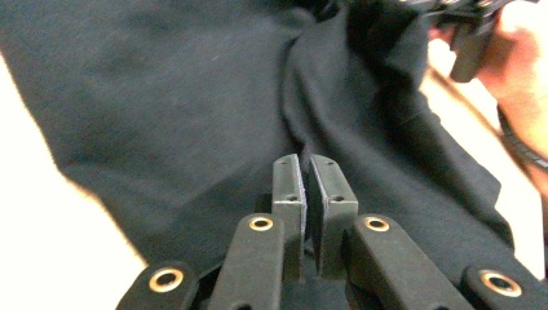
[request] Pixel (17,167) — depth? Tell me briefly.
[reply] Pixel (17,167) lies at roughly 9.9 cm from the camera.
[request] How do pixel (421,12) and pixel (507,54) compare, which is closer to the camera? Tell me briefly.
[reply] Between pixel (507,54) and pixel (421,12), the nearer to the camera turns out to be pixel (421,12).
[request] Determine whether pixel (39,40) is located at a distance greater than 6 cm from the camera.
[reply] yep
[request] I'd like the distance from the camera to pixel (297,265). Tell me briefly.
[reply] From the lens, pixel (297,265) is about 8.1 cm away.
